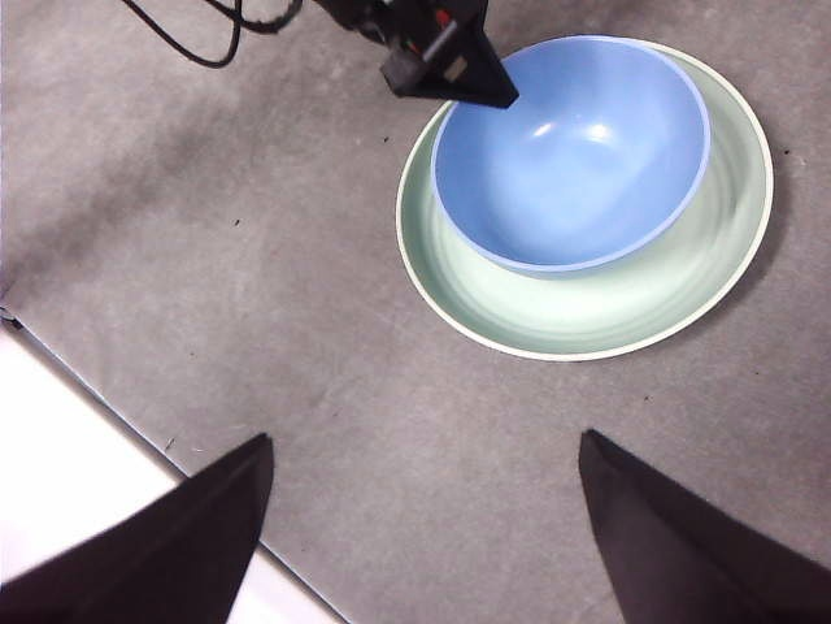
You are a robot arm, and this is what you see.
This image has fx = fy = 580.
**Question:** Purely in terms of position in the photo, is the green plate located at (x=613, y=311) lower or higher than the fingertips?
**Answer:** higher

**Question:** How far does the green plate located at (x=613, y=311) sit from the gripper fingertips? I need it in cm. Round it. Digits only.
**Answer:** 22

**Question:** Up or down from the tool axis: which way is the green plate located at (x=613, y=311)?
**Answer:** down

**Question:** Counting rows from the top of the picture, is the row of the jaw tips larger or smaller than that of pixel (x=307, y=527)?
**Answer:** smaller

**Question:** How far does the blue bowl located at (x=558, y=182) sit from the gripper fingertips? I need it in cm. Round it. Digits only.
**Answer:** 27

